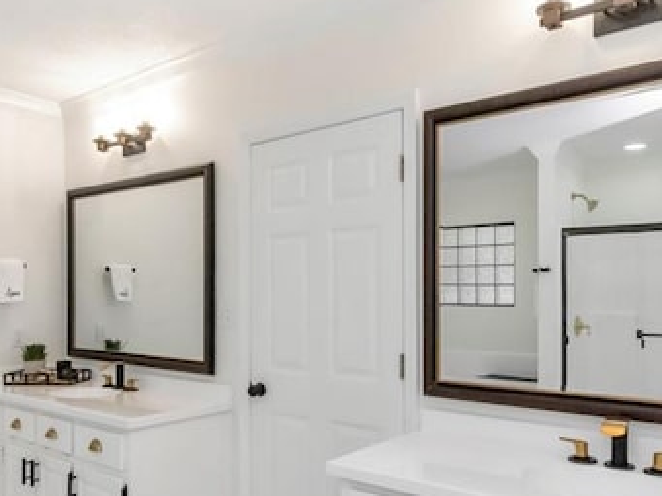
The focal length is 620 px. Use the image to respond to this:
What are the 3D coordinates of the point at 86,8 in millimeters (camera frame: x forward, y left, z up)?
(2620, 1013, 986)

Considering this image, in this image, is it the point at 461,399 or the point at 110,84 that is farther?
the point at 110,84

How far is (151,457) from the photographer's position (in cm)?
250

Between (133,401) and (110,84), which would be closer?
(133,401)

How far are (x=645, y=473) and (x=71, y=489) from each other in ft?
7.47

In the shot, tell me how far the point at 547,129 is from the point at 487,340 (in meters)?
0.73

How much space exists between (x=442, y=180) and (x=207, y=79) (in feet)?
4.70

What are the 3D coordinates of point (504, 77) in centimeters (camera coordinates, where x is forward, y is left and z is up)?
(216, -59, 58)

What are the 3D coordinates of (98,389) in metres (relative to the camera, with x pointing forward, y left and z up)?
(3.22, 1.23, -0.75)

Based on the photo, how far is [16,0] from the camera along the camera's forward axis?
2.55 meters

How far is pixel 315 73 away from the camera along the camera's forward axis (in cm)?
267

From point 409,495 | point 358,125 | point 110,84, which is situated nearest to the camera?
point 409,495

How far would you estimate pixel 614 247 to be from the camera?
6.23 feet

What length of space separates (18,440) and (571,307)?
263 centimetres

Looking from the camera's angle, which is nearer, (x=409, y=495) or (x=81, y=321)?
(x=409, y=495)

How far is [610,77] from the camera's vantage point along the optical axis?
1930 millimetres

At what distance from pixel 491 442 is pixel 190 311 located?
1631mm

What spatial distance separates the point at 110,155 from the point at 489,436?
8.71ft

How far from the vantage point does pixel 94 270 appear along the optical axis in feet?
11.9

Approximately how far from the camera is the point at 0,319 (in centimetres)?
353

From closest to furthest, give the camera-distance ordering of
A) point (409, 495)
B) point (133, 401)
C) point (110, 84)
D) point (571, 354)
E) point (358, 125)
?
point (409, 495) → point (571, 354) → point (358, 125) → point (133, 401) → point (110, 84)

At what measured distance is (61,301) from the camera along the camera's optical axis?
3.82 m

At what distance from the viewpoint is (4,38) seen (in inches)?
114
